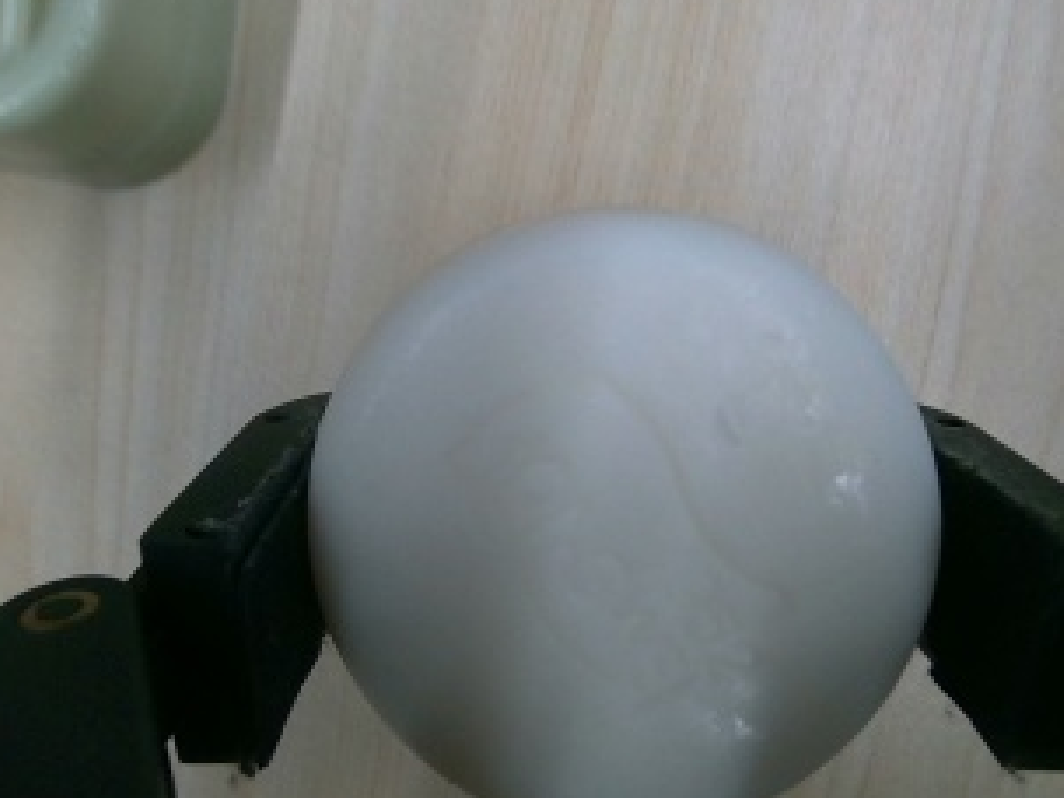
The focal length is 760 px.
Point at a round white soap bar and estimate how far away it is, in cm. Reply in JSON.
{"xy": [624, 491], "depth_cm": 6.7}
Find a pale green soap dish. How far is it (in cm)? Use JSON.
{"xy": [36, 71], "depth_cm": 9.6}
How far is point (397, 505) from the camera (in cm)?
7.1
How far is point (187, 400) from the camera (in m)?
0.14
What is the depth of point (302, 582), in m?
0.08
